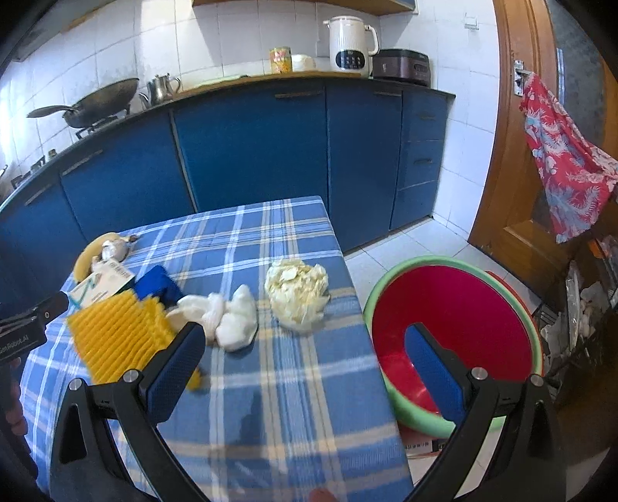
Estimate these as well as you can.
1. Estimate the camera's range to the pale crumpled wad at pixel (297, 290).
About 0.210 metres from the camera.
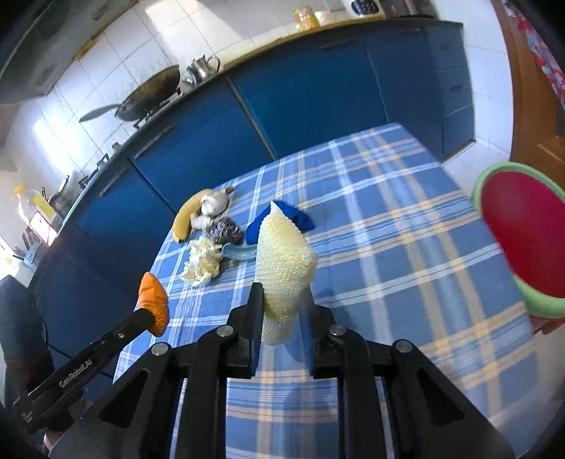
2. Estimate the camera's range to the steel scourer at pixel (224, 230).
About 0.293 metres from the camera.
